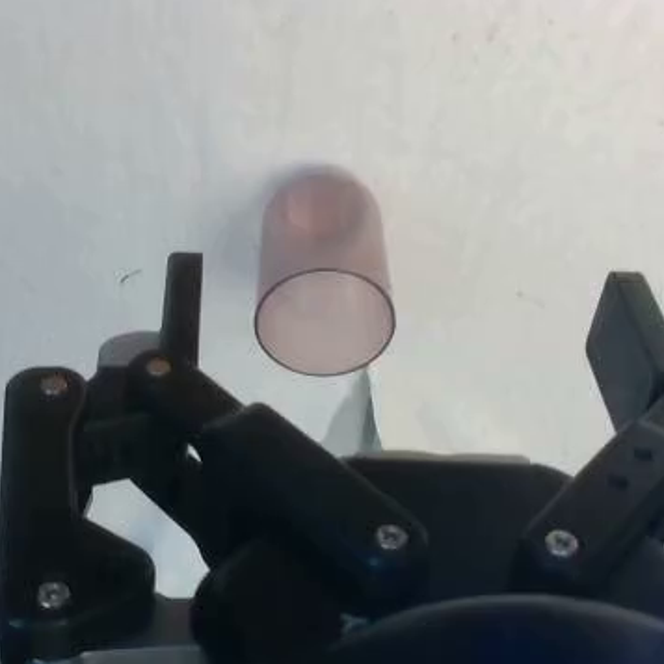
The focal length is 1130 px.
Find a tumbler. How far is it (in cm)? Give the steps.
Pixel: (322, 272)
Edges: (259, 272), (387, 272)
Apparent span = 387 - 259 = 128 px
True span: about 6.2 cm
Depth = focal length * true span / apparent span = 1130 * 6.2 / 128 = 54.7 cm
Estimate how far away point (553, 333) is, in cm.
66.0
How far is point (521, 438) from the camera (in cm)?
72.0
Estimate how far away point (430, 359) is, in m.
0.68
